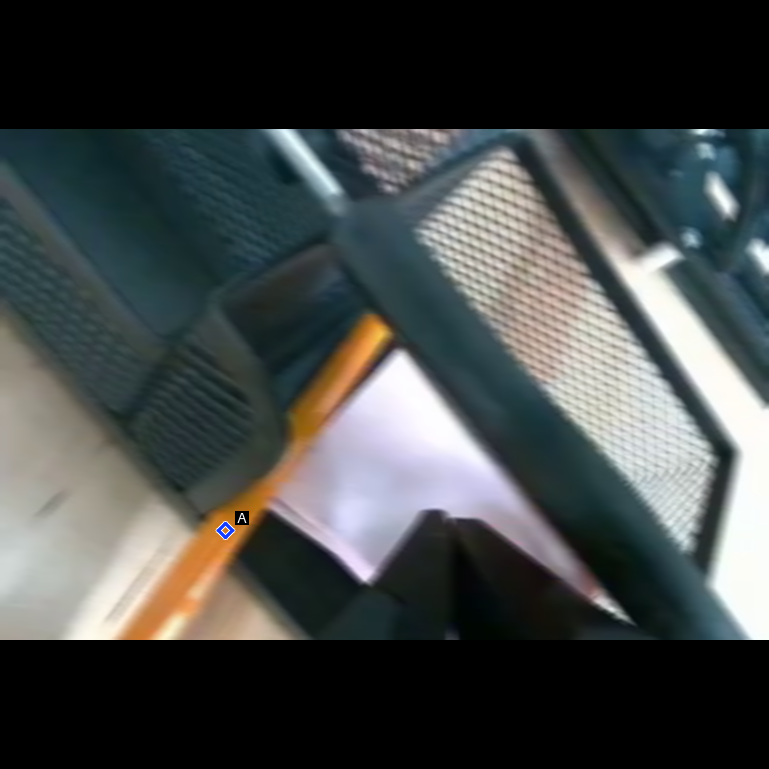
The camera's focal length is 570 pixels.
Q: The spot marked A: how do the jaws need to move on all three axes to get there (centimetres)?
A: Shift 4.1 cm left, 0.6 cm up and 1.0 cm back.
